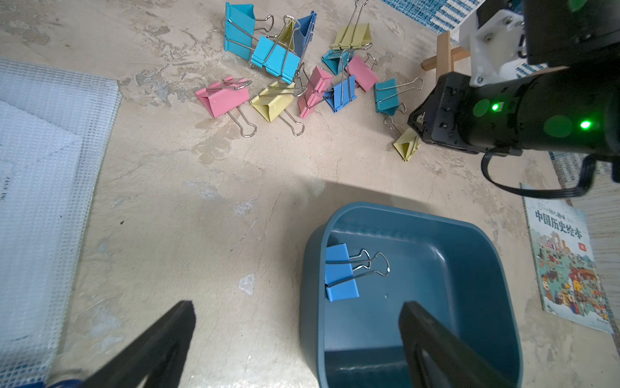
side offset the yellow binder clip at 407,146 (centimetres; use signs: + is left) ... -16.9
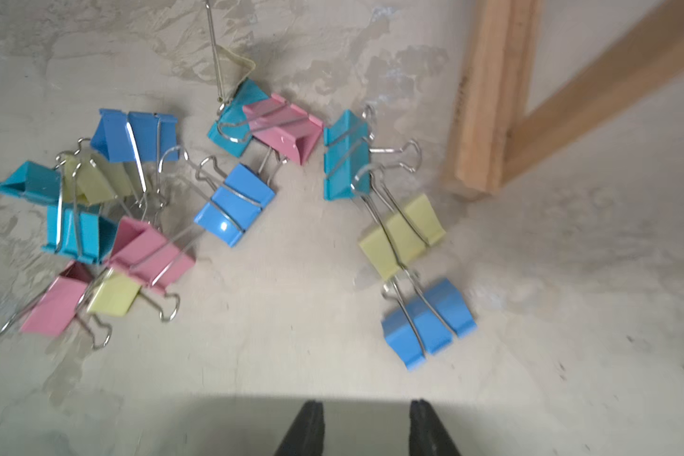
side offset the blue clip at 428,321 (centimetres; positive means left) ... -3.7
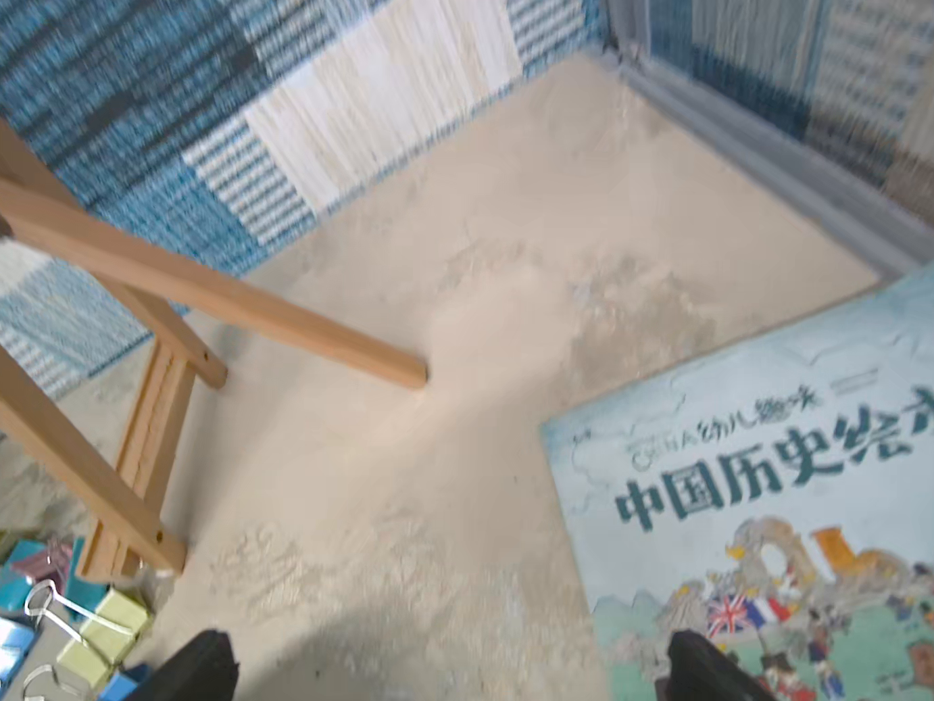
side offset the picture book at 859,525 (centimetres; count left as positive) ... -16.4
